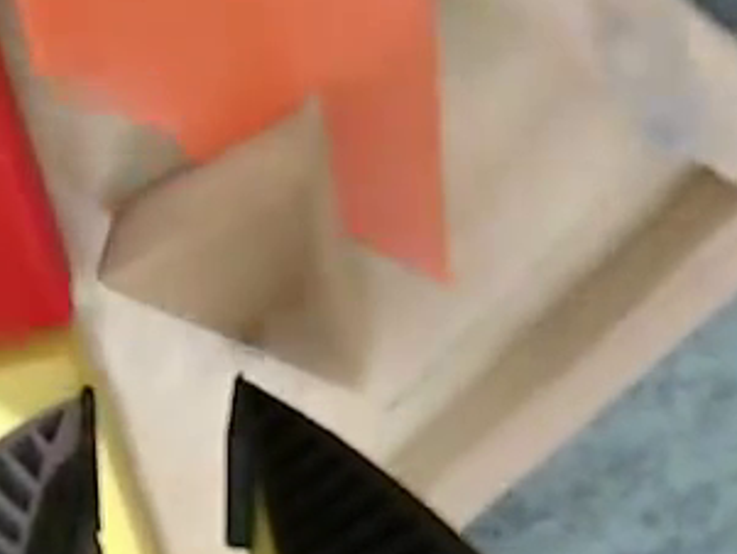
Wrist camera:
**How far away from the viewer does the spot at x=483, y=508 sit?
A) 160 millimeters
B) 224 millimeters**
A

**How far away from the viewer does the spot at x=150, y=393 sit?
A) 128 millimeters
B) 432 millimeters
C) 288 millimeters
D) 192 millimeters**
A

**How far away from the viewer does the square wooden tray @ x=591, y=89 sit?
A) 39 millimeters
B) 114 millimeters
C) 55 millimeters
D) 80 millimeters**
B

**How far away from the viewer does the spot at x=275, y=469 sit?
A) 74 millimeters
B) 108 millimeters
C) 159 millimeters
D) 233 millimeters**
B

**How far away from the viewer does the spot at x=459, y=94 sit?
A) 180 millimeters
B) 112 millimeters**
B

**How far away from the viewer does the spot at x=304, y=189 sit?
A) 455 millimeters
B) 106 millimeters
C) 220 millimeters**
B

